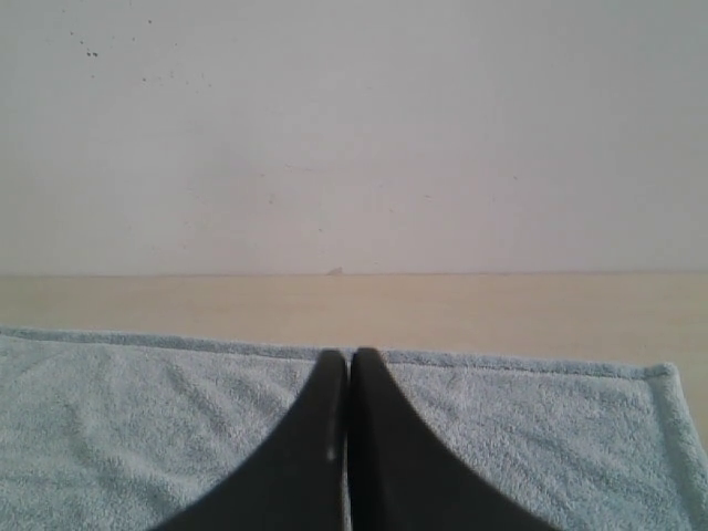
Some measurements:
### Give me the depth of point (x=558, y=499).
Somewhere near 36.0 cm.

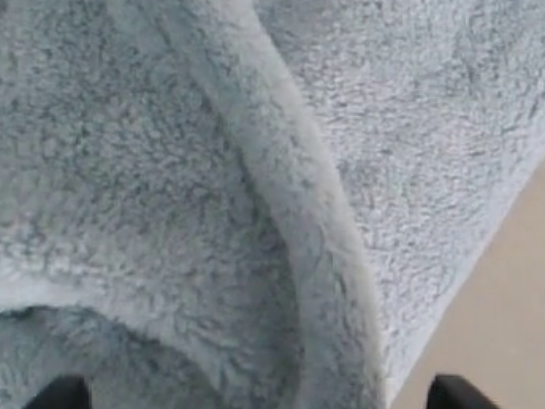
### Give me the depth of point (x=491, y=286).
Somewhere near 19.1 cm.

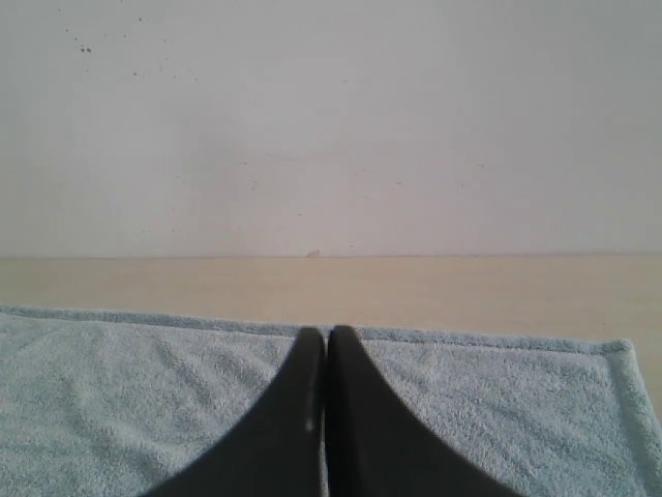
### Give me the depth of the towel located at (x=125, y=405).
Somewhere near 47.8 cm.

